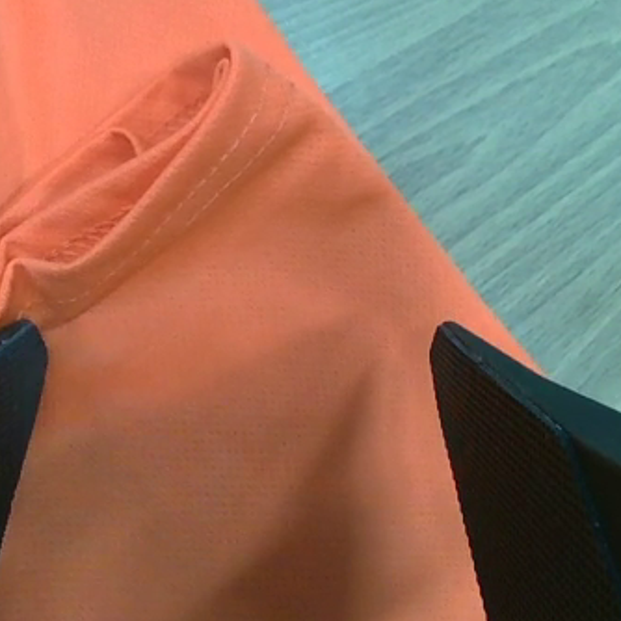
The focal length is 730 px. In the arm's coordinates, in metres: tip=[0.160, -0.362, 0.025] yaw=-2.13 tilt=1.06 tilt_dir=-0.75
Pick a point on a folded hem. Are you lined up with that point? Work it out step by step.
Folded hem: at (129, 196)
Going straight down, the gripper lands at: (231, 342)
Offset right in the image ≈ -0.023 m
Offset up in the image ≈ 0.028 m
Image right, in the arm's axes = (cos(yaw), sin(yaw)) = (cos(-2.13), sin(-2.13)) = (-0.531, -0.848)
Image up, in the arm's axes = (-sin(yaw), cos(yaw)) = (0.848, -0.531)
Move = offset right × image right + offset up × image up = -0.023 × (-0.531, -0.848) + 0.028 × (0.848, -0.531) = (0.036, 0.005) m
New position = tip + move = (0.160, -0.362) + (0.036, 0.005) = (0.196, -0.357) m
Distance to move = √(0.036² + 0.005²) = 0.036 m
Lined up (within 0.02 m)? 0.036 ≥ 0.02, so no
